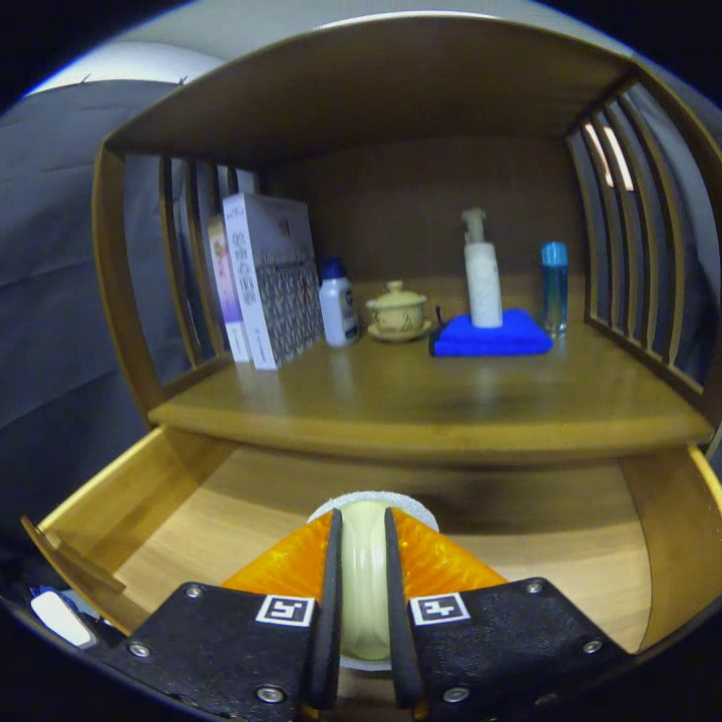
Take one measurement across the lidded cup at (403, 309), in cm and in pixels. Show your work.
True size: about 7.3 cm
Edges: (368, 315), (424, 307)
Size in pixels = sqrt((424 - 368)^2 + (315 - 307)^2) = 57 px
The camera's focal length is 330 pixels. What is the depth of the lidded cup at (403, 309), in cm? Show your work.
Depth = focal length * true size / size in pixels = 330 * 7.3 / 57 = 42.3 cm
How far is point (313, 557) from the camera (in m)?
0.094
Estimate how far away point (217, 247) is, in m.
0.380
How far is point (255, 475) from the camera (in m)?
0.364
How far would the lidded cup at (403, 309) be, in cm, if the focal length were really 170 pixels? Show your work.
Depth = focal length * true size / size in pixels = 170 * 7.3 / 57 = 21.8 cm
